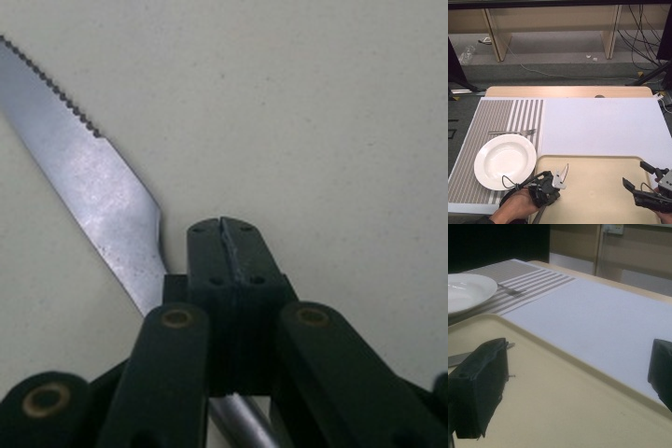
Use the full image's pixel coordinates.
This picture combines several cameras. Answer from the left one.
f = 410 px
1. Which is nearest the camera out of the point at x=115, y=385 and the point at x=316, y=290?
the point at x=115, y=385
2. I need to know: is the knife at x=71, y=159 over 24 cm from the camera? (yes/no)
no
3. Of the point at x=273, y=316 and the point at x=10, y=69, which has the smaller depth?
the point at x=273, y=316
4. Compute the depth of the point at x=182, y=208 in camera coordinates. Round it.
about 12 cm
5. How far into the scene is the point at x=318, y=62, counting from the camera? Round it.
about 13 cm
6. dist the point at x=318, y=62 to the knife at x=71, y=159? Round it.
about 8 cm
